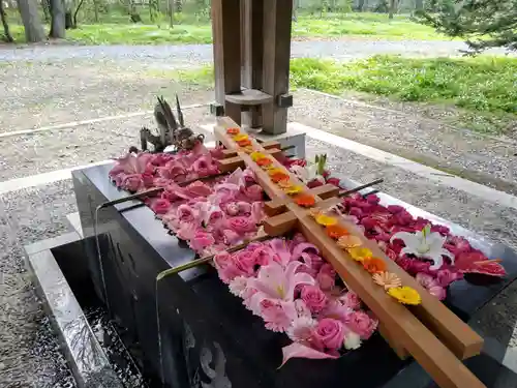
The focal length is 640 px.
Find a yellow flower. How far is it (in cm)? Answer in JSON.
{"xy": [405, 295], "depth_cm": 166.8}
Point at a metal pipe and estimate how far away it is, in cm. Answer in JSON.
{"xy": [206, 259], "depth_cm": 193.9}
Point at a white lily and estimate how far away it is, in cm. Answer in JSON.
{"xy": [425, 245], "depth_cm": 194.2}
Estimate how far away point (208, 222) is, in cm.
211.8
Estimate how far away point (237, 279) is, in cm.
184.2
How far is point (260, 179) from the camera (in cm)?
232.1
